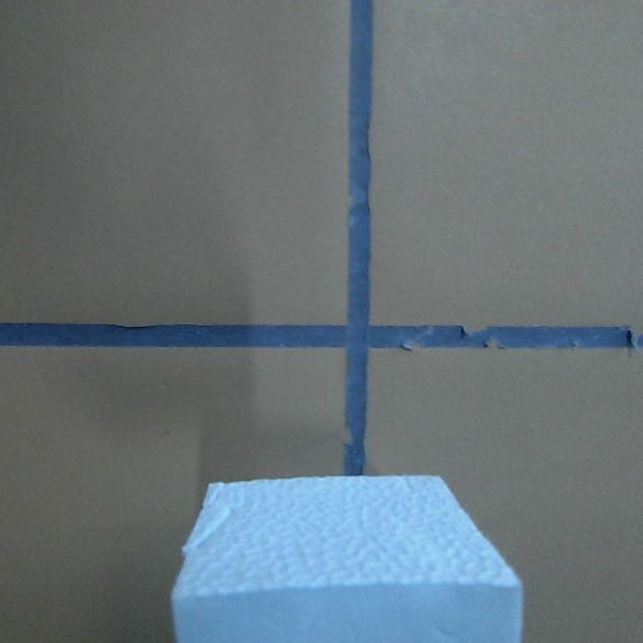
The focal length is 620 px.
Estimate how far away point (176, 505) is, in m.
0.269
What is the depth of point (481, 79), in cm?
27.4
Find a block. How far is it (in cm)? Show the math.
Pixel: (359, 559)
Edges: (185, 559), (503, 559)
Size in pixels = 503 − 185 = 318 px
Real size ≈ 7.7 cm
Depth = focal length × real size / size in pixels = 620 × 7.7 / 318 = 15.0 cm
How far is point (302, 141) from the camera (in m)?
0.268
